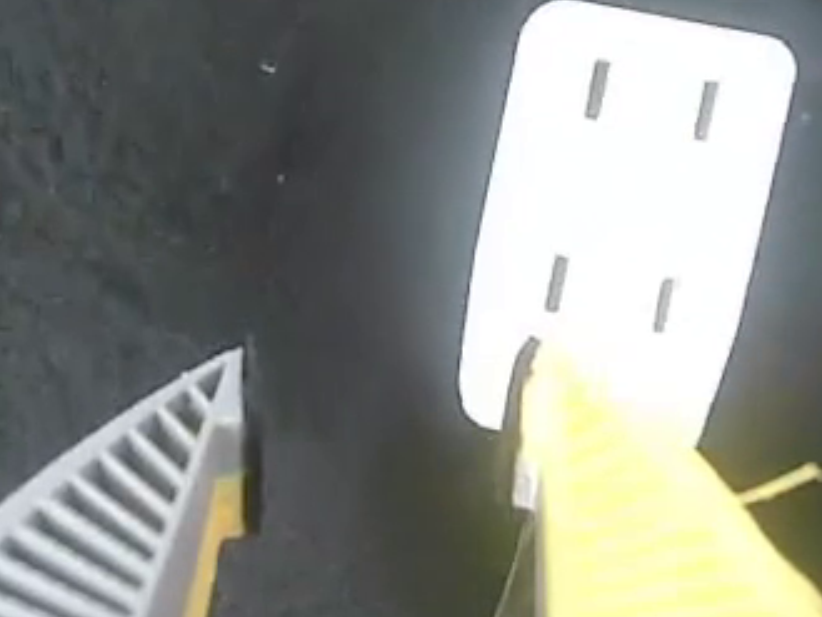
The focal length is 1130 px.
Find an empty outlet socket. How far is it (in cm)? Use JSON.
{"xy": [628, 231], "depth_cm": 14.2}
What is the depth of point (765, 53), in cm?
14.1
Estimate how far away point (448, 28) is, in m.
0.144
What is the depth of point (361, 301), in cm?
14.4
